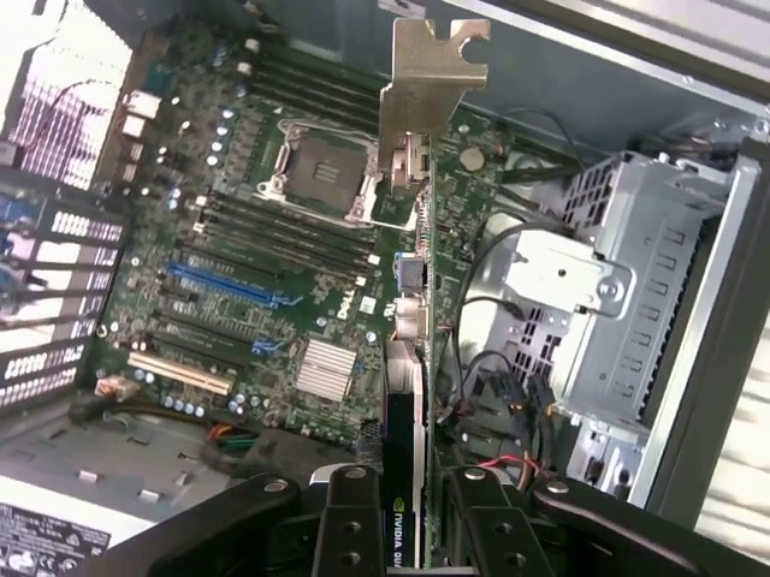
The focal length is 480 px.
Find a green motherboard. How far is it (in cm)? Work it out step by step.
Pixel: (236, 279)
Endpoints: (224, 408), (298, 51)
Apparent size = sqrt((298 - 224)^2 + (408 - 51)^2) = 365 px
Real size ≈ 30.8 cm
Depth = focal length * real size / apparent size = 480 * 30.8 / 365 = 40.5 cm
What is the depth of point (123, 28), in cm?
33.4
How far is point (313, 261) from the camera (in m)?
0.401
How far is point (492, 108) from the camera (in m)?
0.391
